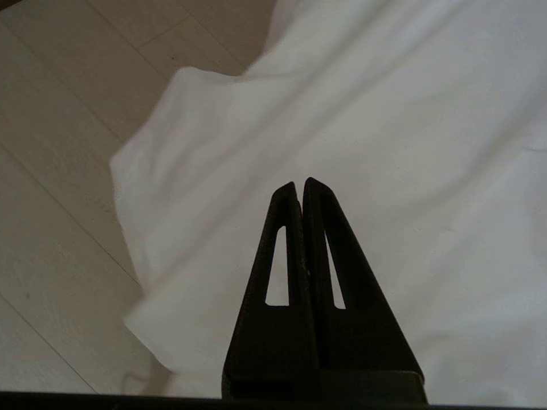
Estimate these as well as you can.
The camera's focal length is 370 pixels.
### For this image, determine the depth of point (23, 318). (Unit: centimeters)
74.0

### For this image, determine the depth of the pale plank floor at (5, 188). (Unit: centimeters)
79.2

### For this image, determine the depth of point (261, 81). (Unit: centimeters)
28.1

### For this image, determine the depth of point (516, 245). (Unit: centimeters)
30.1

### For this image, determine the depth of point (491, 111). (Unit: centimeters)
31.5

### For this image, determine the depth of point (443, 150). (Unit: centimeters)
29.4

